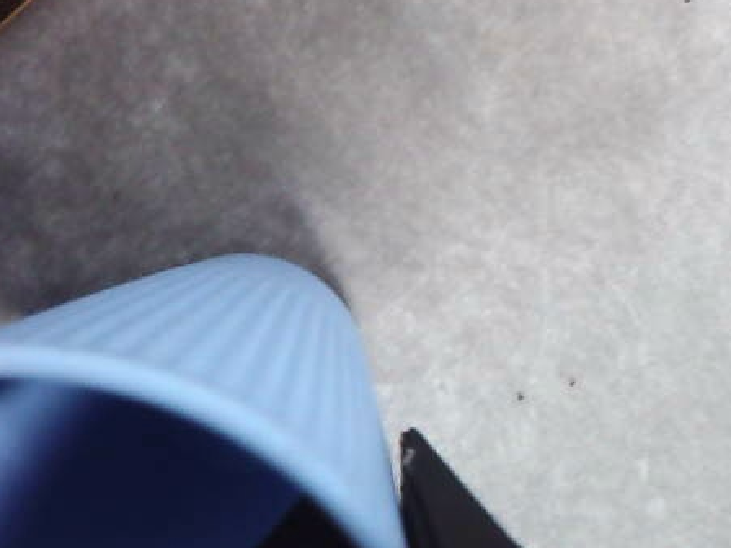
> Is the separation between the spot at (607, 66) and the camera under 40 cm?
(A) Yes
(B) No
A
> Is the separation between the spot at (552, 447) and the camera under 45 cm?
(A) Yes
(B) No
A
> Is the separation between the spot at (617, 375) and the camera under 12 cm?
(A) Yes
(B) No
B
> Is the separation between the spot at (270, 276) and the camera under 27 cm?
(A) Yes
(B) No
A
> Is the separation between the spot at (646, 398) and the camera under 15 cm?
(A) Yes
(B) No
B
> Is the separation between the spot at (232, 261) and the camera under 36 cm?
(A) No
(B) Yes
B
